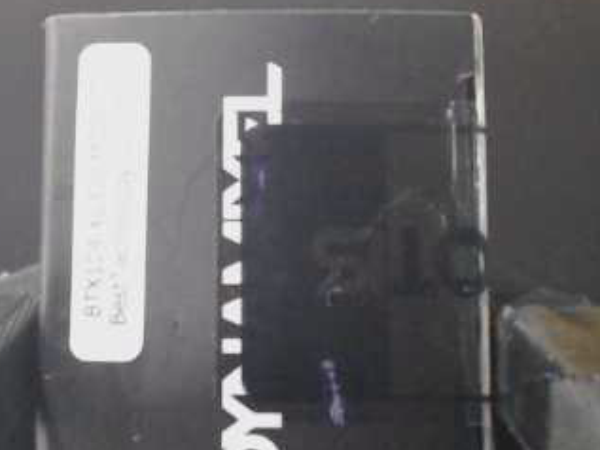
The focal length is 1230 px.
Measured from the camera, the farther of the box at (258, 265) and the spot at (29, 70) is the spot at (29, 70).
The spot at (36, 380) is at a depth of 127 millimeters.
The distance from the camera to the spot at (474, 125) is 134 millimeters.
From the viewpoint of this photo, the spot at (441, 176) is 133 millimeters away.
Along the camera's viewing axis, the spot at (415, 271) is 131 millimeters out.
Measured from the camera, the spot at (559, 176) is 275 millimeters away.
